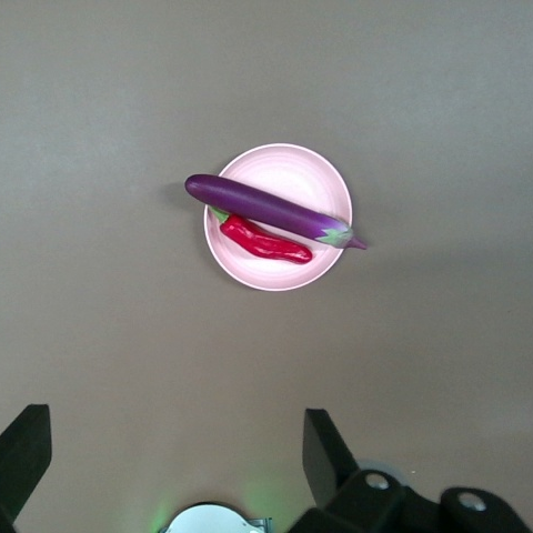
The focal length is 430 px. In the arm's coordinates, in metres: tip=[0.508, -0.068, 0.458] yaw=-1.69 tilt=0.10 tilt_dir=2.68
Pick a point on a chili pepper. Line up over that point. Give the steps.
Chili pepper: pixel (247, 233)
Spot straight below the gripper: (208, 255)
Gap right in the picture ≈ 0.053 m
Gap up in the picture ≈ 0.035 m
Picture right, in the arm's axes = (cos(yaw), sin(yaw)) = (cos(-1.69), sin(-1.69)) = (-0.119, -0.993)
Picture up, in the arm's axes = (-sin(yaw), cos(yaw)) = (0.993, -0.119)
Move = gap right × picture right + gap up × picture up = 0.053 × (-0.119, -0.993) + 0.035 × (0.993, -0.119) = (0.028, -0.057) m
Goal = tip + move = (0.508, -0.068) + (0.028, -0.057) = (0.536, -0.125) m
Length of the move = √(0.028² + (-0.057)²) = 0.064 m
Lined up before the move (within 0.02 m)? 0.064 ≥ 0.02, so no
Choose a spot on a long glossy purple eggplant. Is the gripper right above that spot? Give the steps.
Long glossy purple eggplant: pixel (243, 200)
Spot straight below the gripper: (208, 255)
Gap right in the picture ≈ 0.048 m
Gap up in the picture ≈ 0.078 m
Picture right, in the arm's axes = (cos(yaw), sin(yaw)) = (cos(-1.69), sin(-1.69)) = (-0.119, -0.993)
Picture up, in the arm's axes = (-sin(yaw), cos(yaw)) = (0.993, -0.119)
Move = gap right × picture right + gap up × picture up = 0.048 × (-0.119, -0.993) + 0.078 × (0.993, -0.119) = (0.072, -0.057) m
Goal = tip + move = (0.508, -0.068) + (0.072, -0.057) = (0.580, -0.125) m
Length of the move = √(0.072² + (-0.057)²) = 0.092 m
Lined up (within 0.02 m)? 0.092 ≥ 0.02, so no
